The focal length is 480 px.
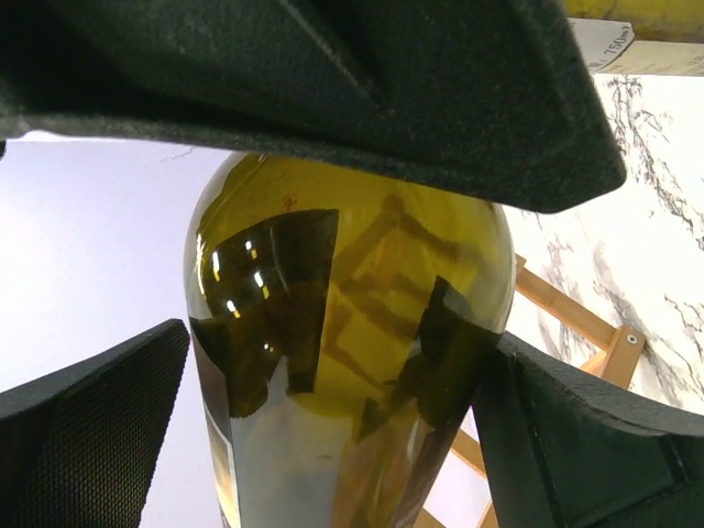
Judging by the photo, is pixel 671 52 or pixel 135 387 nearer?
pixel 135 387

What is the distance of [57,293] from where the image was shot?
2.163ft

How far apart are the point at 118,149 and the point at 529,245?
651 mm

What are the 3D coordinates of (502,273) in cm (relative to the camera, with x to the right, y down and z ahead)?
(3.0, 0.2, 9.5)

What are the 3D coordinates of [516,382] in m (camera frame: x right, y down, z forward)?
(0.036, 0.026, 0.105)

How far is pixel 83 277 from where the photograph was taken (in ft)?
2.211

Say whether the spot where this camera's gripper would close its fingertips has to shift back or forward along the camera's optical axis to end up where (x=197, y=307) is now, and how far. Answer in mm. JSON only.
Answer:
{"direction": "back", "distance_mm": 53}

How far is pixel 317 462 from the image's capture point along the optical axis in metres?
0.100

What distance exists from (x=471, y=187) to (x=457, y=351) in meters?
0.039

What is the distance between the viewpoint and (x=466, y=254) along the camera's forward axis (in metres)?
0.088

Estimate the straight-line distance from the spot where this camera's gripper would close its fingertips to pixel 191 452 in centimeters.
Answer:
53.7

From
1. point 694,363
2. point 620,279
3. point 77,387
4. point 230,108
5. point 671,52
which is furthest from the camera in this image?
point 620,279

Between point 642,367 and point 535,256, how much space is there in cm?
17.0

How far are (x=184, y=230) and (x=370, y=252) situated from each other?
69.9 centimetres

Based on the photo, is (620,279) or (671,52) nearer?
(671,52)

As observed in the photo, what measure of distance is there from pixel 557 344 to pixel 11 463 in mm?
482

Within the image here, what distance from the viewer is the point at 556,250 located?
47.2cm

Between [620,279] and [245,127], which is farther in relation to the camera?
[620,279]

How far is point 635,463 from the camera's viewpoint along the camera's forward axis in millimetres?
63

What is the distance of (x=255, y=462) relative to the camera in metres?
0.105

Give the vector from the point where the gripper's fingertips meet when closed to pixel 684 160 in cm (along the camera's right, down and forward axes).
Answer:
(23.6, -9.1, 17.6)

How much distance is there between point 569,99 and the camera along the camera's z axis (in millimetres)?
61

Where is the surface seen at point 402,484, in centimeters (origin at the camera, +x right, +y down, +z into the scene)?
(1.2, 5.2, 11.2)

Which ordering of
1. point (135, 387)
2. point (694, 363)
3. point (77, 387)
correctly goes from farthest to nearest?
1. point (694, 363)
2. point (135, 387)
3. point (77, 387)

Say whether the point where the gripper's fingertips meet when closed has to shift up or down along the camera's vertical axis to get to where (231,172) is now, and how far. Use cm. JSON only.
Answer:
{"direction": "up", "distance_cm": 3.9}

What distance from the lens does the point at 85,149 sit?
76.3 centimetres

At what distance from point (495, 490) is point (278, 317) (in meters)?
0.076
